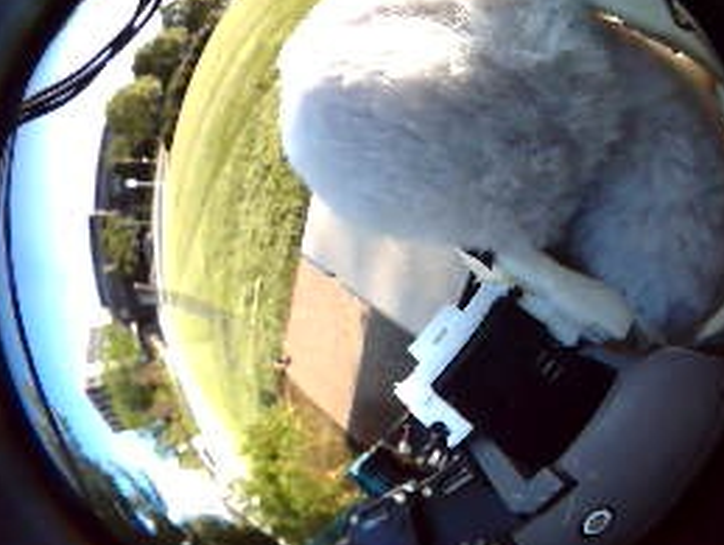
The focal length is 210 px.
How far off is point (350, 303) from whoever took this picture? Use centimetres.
roughly 128.9 centimetres
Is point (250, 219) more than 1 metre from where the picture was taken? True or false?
true
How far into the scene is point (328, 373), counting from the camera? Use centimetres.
roughly 156.7 centimetres
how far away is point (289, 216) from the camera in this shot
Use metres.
roughly 1.491 metres
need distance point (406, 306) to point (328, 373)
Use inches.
roughly 54.1 inches
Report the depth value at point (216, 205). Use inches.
roughly 98.2 inches
